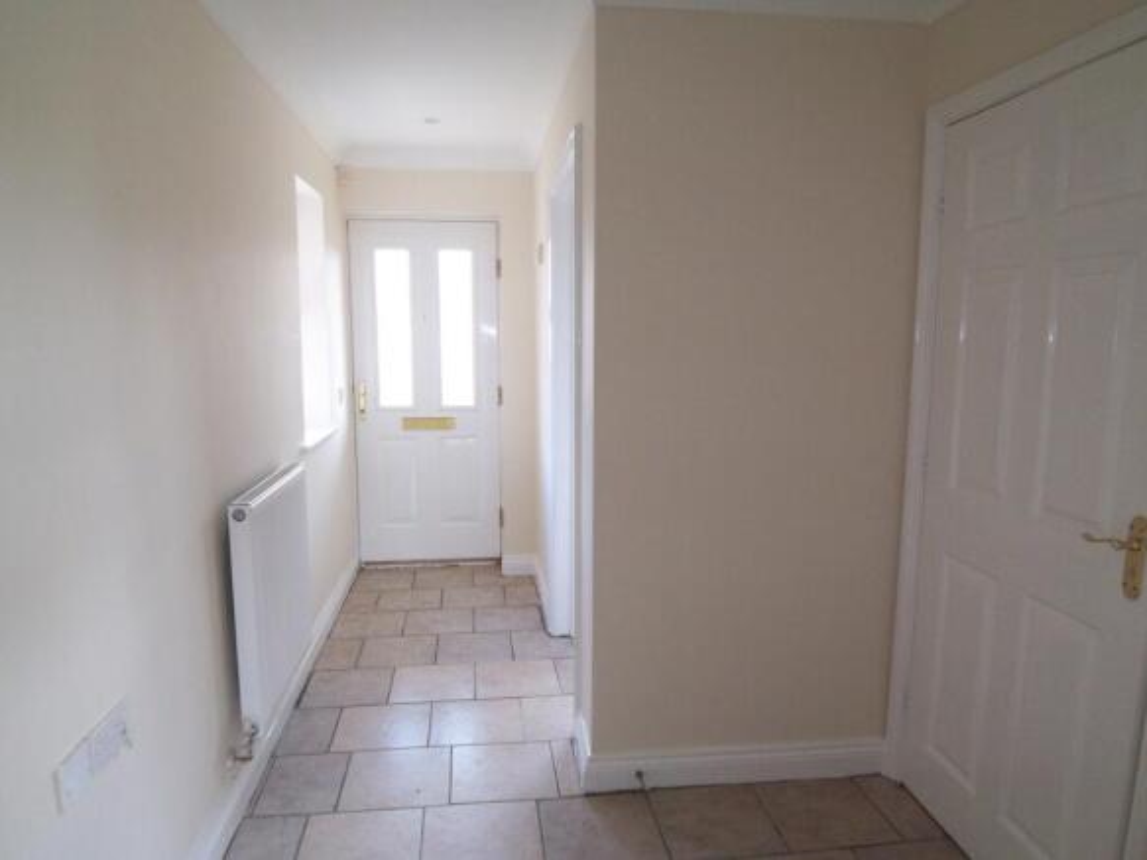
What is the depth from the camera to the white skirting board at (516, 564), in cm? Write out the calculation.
Edge pixels: (500, 565), (536, 564)
Physical size across the view ~ 20.5 cm
Apparent size = sqrt((536 - 500)**2 + (565 - 564)**2) = 36 px
Focal length ~ 760 px
Depth = focal length * physical size / apparent size = 760 * 20.5 / 36 = 432.8 cm
